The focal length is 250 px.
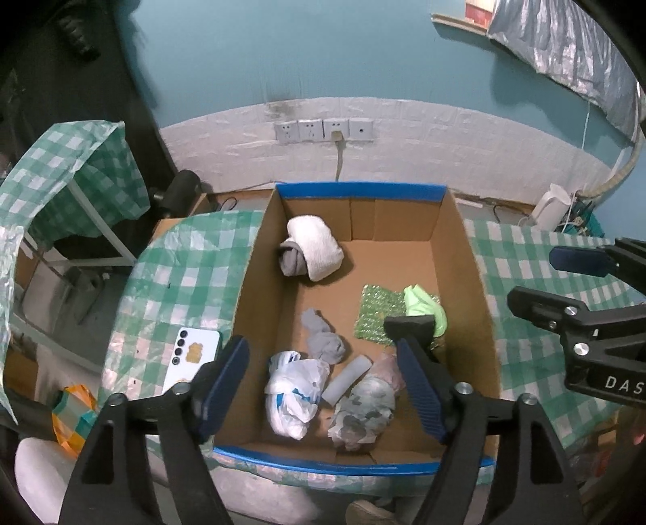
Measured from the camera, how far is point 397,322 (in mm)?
250

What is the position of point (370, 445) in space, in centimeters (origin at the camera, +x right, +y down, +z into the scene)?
(5.6, 19.4, 22.5)

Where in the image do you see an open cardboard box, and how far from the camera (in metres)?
(259, 259), 0.263 metres

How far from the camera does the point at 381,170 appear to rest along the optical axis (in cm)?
87.7

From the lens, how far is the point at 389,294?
1.031 ft

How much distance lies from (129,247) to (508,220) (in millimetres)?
1572

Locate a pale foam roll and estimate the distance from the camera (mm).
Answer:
(347,380), 261 mm

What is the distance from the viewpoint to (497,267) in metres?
0.327

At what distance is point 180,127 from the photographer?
2.420 feet

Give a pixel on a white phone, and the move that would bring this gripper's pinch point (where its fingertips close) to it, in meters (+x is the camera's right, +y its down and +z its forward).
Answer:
(190,360), offset (-0.185, 0.089, 0.169)

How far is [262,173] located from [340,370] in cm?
88.4

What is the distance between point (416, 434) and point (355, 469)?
13.1cm

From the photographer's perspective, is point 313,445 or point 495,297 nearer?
point 313,445

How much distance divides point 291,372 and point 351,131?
0.787m

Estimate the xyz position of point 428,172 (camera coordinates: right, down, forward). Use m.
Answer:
(0.417, -0.390, 0.844)

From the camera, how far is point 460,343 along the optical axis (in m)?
0.232

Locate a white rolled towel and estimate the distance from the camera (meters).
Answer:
(315, 246), 0.285 meters

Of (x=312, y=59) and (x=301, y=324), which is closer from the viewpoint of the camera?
(x=301, y=324)

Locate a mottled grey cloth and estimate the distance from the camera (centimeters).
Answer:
(363, 412), 21.2 centimeters

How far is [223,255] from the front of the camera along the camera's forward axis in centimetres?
39.9

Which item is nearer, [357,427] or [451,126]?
[357,427]

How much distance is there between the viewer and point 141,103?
1.923 ft

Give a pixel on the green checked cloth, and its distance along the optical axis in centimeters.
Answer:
(182, 283), 38.0 centimeters
